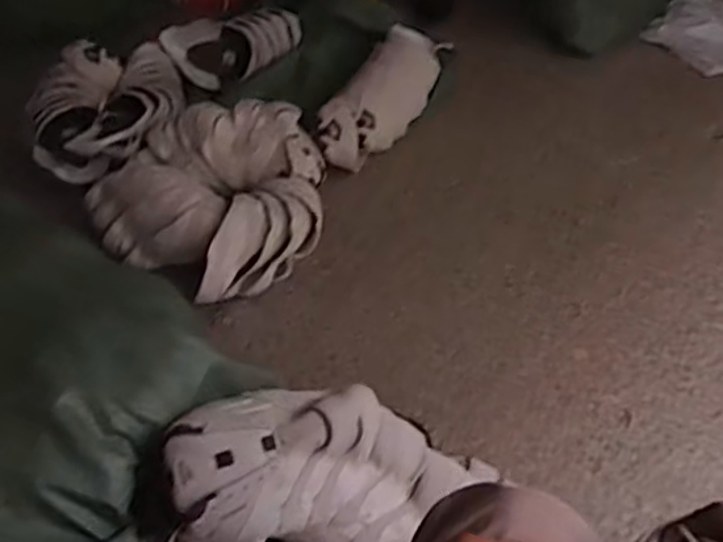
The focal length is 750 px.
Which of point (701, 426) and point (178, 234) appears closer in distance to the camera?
point (701, 426)

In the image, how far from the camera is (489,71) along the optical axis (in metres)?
1.59

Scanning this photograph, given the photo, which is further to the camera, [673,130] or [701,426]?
[673,130]

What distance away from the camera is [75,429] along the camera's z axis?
2.339ft

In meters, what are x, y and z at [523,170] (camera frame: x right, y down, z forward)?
(0.303, -0.188, 1.406)

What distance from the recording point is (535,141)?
1454mm

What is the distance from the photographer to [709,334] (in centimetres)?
109.5

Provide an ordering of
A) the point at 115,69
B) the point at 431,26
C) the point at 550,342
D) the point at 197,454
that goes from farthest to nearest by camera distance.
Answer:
the point at 431,26
the point at 115,69
the point at 550,342
the point at 197,454

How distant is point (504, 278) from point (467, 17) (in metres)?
0.86

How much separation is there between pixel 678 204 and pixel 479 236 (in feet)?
1.17

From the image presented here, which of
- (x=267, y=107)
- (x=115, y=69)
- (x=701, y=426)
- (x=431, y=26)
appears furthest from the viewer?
(x=431, y=26)

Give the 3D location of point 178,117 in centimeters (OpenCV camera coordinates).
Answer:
(-32.5, -27.2, 133.5)

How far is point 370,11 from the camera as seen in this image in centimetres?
173.8

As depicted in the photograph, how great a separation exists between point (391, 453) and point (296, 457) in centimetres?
13.6

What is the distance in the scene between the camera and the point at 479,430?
102.1 centimetres

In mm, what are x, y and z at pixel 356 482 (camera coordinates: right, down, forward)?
(-5, 233, 832)

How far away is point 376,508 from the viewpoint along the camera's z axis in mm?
847

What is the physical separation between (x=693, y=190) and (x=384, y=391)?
67.7cm

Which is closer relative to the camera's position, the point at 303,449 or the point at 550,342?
the point at 303,449

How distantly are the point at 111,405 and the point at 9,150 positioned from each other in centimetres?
107.0

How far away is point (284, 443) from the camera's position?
30.05 inches

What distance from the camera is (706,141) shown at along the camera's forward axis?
1.39 m

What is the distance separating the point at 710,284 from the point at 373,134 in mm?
633
